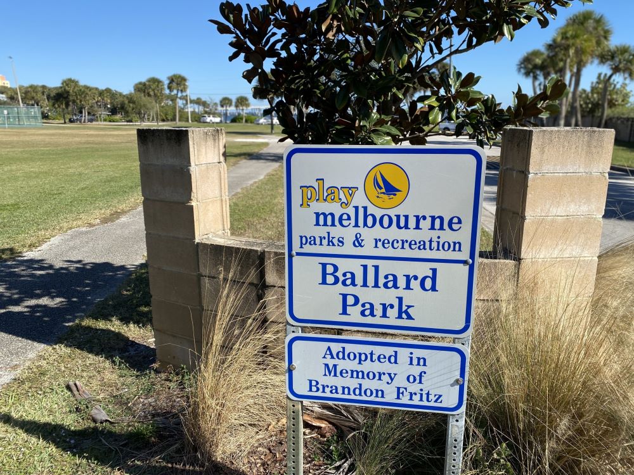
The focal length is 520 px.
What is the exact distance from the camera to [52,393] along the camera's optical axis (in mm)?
3615

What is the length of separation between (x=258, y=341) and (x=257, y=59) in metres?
1.71

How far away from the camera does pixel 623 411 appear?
2309mm

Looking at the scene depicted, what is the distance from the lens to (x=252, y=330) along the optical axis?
11.3ft

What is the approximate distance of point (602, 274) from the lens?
3871 mm

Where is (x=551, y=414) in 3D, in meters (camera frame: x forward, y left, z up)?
(2.45, -1.11, -0.84)

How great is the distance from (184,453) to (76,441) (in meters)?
0.71

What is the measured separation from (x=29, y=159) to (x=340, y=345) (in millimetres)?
23185

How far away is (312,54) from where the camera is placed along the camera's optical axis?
121 inches

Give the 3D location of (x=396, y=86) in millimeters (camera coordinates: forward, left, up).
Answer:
(2932, -450, 855)

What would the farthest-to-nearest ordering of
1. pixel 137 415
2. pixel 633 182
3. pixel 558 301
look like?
pixel 633 182 > pixel 137 415 > pixel 558 301

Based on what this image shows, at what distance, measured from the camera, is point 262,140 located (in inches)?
1368

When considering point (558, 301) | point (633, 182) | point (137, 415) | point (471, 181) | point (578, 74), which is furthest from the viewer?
point (578, 74)

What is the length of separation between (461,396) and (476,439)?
0.70m

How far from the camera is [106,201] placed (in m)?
11.3

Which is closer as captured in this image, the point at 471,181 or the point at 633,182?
the point at 471,181

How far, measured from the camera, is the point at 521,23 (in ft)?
9.12

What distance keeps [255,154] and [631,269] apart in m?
21.2

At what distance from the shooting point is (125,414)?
11.1 ft

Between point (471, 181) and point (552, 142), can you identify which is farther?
point (552, 142)

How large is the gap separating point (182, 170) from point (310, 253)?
6.07 ft

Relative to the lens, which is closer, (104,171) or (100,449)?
(100,449)

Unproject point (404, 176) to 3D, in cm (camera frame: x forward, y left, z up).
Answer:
(193, -33, 23)
